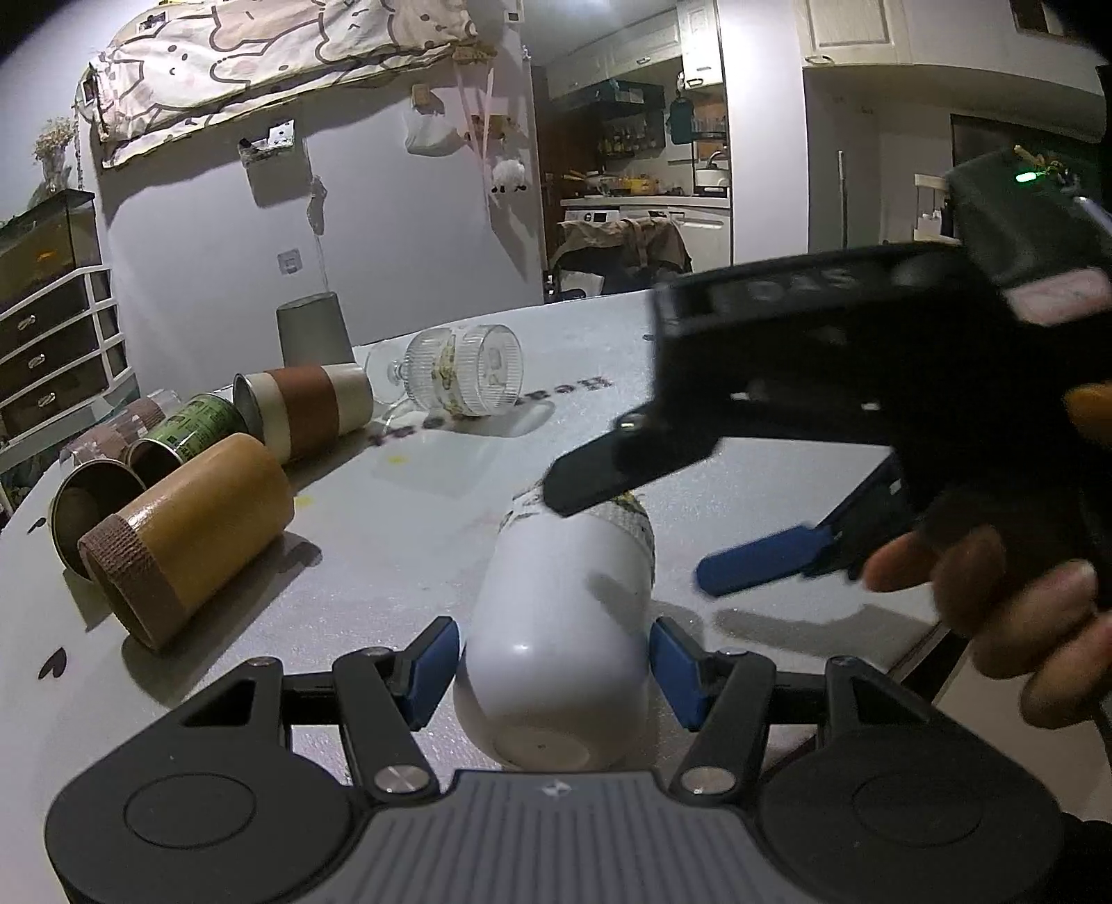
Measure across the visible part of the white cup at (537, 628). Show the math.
Real span ≈ 4.6 cm
Edges: (470, 623), (646, 638)
Span in the image = √((646 − 470)² + (638 − 623)²) = 177 px
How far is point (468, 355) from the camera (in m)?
0.368
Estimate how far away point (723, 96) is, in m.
1.688
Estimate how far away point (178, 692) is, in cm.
19.1
